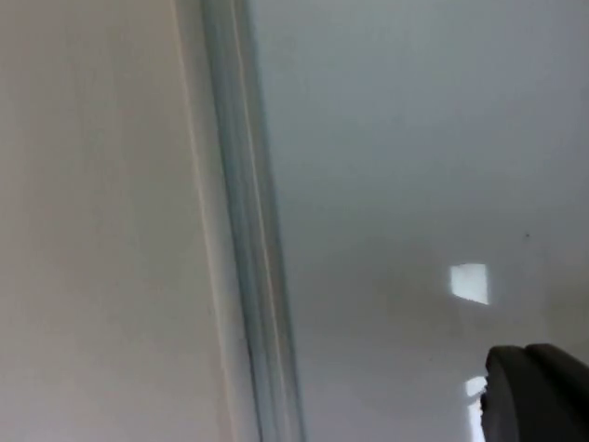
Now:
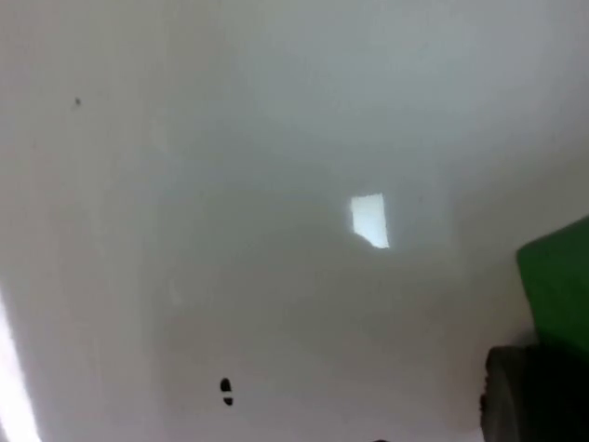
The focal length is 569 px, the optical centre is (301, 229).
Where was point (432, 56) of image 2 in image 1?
out of view
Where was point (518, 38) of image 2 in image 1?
out of view
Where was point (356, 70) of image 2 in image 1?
out of view
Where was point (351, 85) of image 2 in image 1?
out of view
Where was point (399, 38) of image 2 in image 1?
out of view
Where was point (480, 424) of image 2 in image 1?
on the gripper
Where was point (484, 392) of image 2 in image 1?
on the gripper
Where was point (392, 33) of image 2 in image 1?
out of view
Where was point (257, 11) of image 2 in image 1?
out of view
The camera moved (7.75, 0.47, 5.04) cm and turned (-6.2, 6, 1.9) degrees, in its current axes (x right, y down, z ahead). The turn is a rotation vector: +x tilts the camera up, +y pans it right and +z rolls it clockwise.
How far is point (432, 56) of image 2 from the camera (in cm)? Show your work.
In image 1: out of view, so can't triangulate
Depth ≈ 12.0 cm
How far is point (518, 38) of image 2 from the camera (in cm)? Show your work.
In image 1: out of view, so can't triangulate
Depth ≈ 12.3 cm
